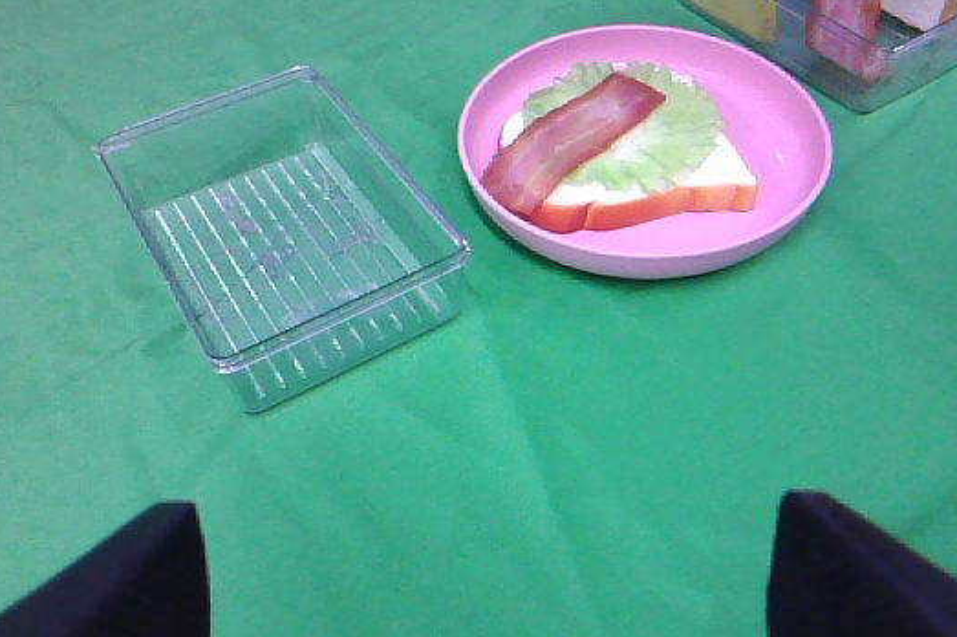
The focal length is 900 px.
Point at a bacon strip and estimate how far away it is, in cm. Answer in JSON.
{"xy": [588, 123], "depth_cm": 52.3}
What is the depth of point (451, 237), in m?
0.444
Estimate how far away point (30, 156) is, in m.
0.571
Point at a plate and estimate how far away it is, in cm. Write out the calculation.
Position in the image: (774, 123)
Edges: (460, 151), (831, 151)
Size in pixels = 831 - 460 = 371 px
Real size ~ 20.8 cm
Distance from the camera = focal length * real size / size in pixels = 900 * 20.8 / 371 = 50.5 cm
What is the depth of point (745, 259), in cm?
49.2
